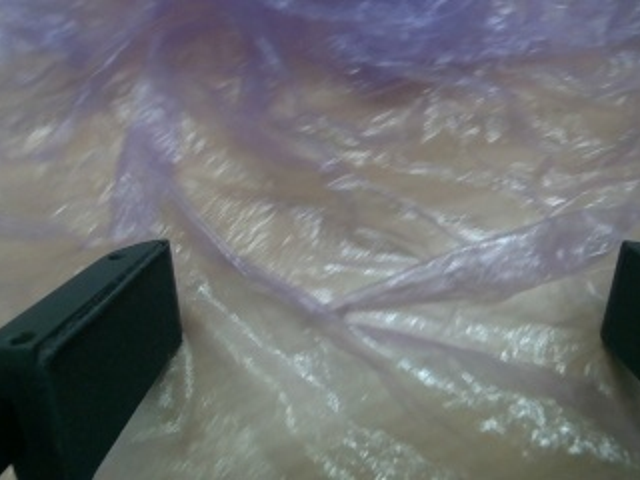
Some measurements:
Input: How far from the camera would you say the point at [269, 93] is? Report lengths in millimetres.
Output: 129
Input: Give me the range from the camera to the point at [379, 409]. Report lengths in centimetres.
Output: 9.0
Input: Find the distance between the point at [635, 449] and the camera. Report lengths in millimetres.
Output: 82
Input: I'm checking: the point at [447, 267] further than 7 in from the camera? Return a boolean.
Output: False
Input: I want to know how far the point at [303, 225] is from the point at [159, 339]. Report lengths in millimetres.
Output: 44
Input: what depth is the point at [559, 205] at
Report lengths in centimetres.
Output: 10.7
